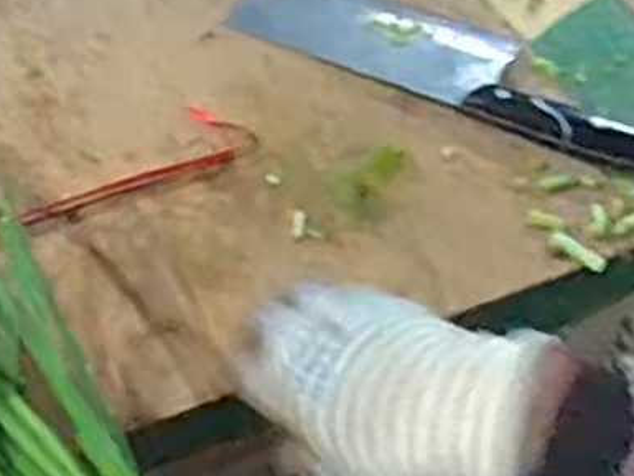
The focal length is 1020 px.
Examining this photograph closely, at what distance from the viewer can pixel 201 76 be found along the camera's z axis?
627mm

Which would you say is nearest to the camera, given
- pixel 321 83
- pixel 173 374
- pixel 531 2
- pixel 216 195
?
pixel 173 374

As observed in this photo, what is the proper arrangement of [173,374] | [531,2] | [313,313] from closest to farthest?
[313,313] → [173,374] → [531,2]

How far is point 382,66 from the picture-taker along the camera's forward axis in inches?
25.38

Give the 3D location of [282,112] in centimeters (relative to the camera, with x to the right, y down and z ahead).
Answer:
(-2.1, -7.5, 61.4)

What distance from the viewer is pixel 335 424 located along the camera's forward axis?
1.312 feet

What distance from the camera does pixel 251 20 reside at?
660 mm

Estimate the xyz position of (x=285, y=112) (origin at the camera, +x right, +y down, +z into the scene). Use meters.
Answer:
(-0.019, -0.075, 0.614)

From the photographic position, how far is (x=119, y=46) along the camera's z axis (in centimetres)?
63.1

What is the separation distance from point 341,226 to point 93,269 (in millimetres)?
139

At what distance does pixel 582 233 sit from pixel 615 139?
0.067m

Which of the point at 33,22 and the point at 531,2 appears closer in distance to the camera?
the point at 33,22

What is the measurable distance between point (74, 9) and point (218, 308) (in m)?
0.244

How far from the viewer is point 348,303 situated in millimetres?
437

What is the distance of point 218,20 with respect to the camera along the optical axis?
660 mm

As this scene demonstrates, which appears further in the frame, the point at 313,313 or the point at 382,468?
the point at 313,313

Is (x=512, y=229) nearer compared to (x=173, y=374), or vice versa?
(x=173, y=374)

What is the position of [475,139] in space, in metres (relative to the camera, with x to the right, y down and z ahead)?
(0.094, -0.059, 0.618)

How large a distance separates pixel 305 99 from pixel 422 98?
7.3cm

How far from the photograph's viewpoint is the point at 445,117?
62.4 cm

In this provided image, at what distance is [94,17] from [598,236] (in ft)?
1.101

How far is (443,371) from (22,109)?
1.059ft

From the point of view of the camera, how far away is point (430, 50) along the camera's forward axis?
0.655 metres
